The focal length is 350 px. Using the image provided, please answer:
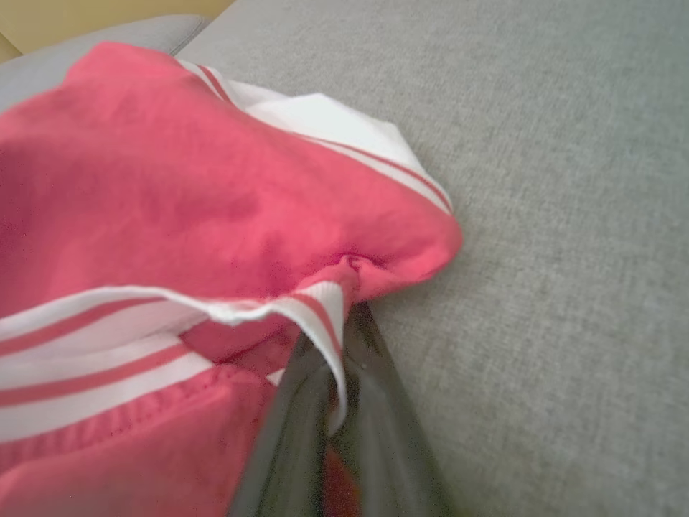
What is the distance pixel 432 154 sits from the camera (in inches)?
5.14

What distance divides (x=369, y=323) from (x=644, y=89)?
0.442 feet

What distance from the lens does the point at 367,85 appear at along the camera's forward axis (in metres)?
0.17

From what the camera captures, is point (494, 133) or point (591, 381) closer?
point (591, 381)

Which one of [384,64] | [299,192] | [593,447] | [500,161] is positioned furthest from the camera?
[384,64]

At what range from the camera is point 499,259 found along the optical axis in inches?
4.01

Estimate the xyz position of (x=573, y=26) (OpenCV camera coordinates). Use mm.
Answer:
(102, -103, 156)

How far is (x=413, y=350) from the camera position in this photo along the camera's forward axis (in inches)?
3.67

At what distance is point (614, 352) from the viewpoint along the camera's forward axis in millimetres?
83

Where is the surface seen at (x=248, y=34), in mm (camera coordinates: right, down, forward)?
(-68, -159, 250)

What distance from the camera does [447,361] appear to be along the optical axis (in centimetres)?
9.0

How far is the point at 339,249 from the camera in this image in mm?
97

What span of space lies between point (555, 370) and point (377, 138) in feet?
0.28

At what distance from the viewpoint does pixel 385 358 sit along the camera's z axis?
0.262 ft

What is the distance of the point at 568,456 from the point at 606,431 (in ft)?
0.03

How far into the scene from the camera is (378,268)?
0.318 feet

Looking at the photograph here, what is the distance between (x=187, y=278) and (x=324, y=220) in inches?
1.67

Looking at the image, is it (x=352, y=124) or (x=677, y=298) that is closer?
(x=677, y=298)

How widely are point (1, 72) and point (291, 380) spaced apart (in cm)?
116.3

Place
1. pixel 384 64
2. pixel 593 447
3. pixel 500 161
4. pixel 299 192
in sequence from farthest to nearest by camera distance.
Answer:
pixel 384 64 > pixel 500 161 > pixel 299 192 > pixel 593 447

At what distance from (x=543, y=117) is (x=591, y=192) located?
0.04 metres

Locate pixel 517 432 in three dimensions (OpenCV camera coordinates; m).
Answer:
(0.040, 0.040, 0.078)

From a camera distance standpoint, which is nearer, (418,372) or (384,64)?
(418,372)
